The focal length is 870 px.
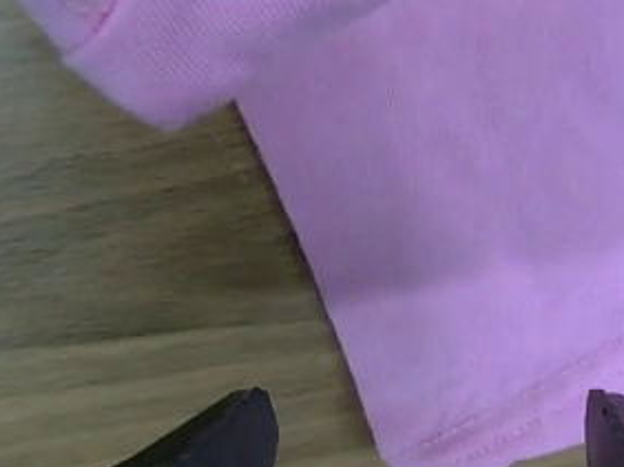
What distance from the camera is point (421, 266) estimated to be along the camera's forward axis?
0.167 meters

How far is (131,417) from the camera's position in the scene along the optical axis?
0.180m

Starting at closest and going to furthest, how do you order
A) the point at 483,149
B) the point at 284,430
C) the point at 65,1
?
the point at 65,1 < the point at 483,149 < the point at 284,430

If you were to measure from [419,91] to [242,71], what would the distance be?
3.1cm

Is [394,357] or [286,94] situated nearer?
[286,94]

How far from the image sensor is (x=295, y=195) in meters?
0.158

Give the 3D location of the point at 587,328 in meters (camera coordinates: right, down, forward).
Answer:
(0.059, 0.020, 0.178)

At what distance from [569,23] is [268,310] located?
77 millimetres

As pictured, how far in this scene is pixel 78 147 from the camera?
0.491ft

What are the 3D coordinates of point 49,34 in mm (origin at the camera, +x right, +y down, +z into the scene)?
(-37, -28, 135)

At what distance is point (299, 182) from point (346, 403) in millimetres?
55

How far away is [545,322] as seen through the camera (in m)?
0.176

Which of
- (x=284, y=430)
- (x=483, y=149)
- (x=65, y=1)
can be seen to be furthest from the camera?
(x=284, y=430)

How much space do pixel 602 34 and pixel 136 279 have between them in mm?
94

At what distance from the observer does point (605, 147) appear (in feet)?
0.525

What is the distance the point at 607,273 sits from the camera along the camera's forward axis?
172 mm

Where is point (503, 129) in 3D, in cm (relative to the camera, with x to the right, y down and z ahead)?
(3.5, -1.9, 15.6)

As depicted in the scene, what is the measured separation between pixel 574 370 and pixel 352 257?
59 millimetres

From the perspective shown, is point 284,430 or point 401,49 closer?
point 401,49

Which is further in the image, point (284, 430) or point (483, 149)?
point (284, 430)

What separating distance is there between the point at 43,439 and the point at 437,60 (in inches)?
4.21

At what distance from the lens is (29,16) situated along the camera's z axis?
0.138m

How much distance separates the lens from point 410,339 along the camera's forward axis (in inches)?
6.86
